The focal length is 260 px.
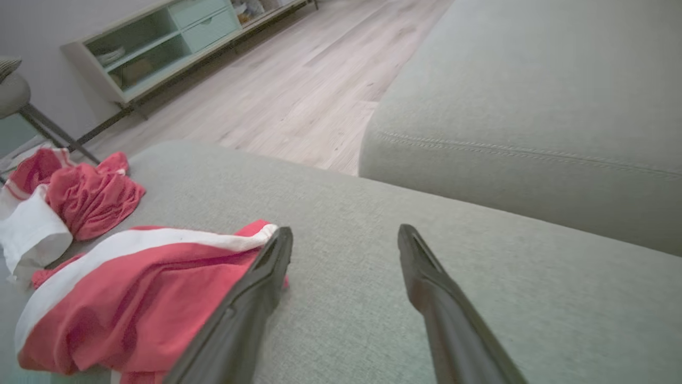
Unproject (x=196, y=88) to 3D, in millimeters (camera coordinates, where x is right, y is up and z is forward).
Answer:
(-1023, 883, 1830)

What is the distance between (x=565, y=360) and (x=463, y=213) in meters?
0.131

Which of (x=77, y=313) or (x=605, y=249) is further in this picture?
(x=605, y=249)

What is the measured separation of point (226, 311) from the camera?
0.068 metres

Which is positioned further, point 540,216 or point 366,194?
point 540,216

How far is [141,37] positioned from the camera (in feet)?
5.478

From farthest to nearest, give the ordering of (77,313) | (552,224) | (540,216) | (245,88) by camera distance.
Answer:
(245,88) → (540,216) → (552,224) → (77,313)

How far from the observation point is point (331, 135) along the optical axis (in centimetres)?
104.7

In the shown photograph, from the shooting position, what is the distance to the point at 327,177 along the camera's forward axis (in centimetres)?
31.8

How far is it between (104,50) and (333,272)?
2.245m

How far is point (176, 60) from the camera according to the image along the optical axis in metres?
1.785

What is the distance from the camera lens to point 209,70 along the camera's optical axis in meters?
2.050

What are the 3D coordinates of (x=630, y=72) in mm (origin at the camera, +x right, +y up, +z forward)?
(375, 184, 316)

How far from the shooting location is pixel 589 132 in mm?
292

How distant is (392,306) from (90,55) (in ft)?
6.789

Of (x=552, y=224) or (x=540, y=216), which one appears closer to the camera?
(x=552, y=224)

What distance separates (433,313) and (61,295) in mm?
239

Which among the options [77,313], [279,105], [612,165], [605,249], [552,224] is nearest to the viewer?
[77,313]

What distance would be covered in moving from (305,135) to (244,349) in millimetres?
1104

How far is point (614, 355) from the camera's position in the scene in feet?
0.462

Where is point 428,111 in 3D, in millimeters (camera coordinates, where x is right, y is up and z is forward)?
(129, 151, 387)

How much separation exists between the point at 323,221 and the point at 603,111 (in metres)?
0.354

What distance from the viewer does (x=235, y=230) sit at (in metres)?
0.274
